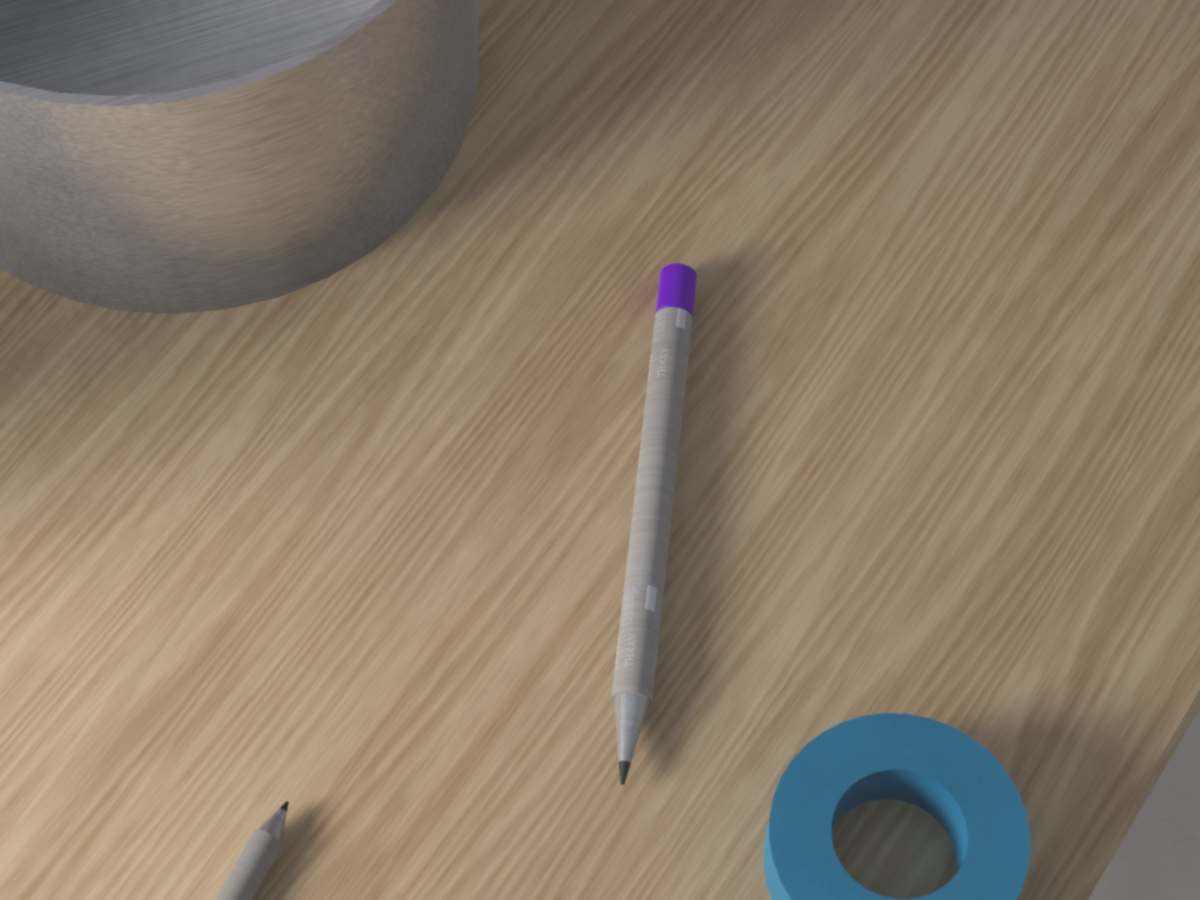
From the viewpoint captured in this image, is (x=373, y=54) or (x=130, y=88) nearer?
(x=373, y=54)

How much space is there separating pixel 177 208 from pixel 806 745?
20.7 centimetres

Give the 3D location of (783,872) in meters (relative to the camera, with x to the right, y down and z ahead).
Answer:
(0.043, 0.098, 0.571)

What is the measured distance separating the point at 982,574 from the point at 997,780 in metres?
0.07

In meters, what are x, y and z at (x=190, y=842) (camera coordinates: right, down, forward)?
(-0.099, 0.094, 0.593)

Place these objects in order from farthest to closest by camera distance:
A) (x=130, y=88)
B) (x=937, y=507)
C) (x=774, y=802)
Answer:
(x=130, y=88), (x=937, y=507), (x=774, y=802)

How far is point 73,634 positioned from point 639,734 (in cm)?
14.5

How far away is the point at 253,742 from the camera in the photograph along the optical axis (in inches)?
23.85

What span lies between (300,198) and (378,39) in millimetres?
53

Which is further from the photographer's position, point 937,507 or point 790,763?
point 937,507

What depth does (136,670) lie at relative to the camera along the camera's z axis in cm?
61.5

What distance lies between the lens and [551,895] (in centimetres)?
58.7

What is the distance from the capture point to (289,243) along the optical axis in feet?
2.13

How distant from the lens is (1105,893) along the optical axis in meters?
1.36

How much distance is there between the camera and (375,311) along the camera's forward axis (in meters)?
0.67

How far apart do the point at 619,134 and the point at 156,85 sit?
13.2 cm

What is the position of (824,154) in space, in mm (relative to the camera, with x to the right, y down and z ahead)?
(63, -83, 695)

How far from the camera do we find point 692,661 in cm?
61.8

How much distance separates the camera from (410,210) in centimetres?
68.0

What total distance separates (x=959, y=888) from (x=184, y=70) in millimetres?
320

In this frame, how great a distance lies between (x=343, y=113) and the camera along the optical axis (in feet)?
2.02

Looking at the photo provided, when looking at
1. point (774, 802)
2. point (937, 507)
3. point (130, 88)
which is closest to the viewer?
point (774, 802)
